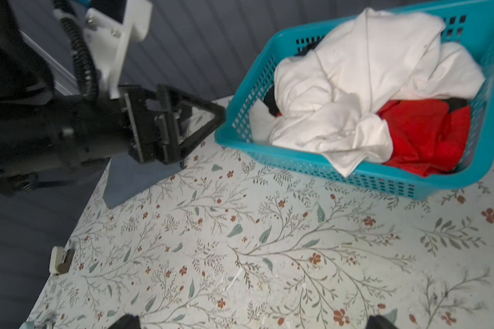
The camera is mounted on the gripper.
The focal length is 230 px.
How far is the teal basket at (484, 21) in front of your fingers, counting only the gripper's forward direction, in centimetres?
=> 28.3 centimetres
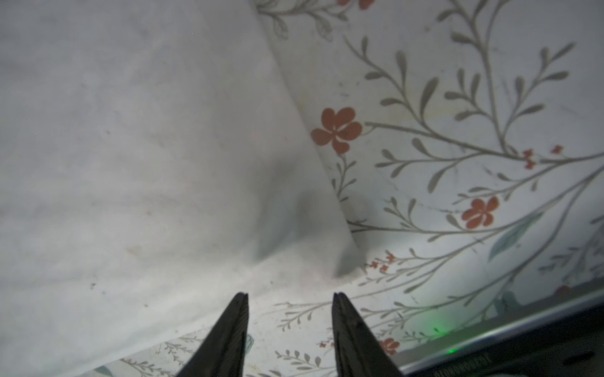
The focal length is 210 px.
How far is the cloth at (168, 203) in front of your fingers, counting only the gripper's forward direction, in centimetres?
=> 2.7 centimetres
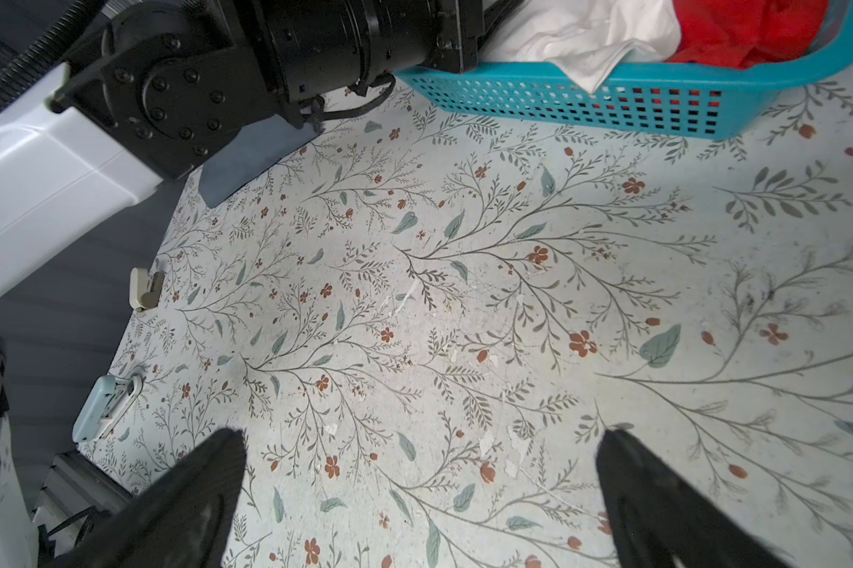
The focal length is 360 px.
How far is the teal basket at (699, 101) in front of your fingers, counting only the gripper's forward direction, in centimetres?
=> 18.0 centimetres
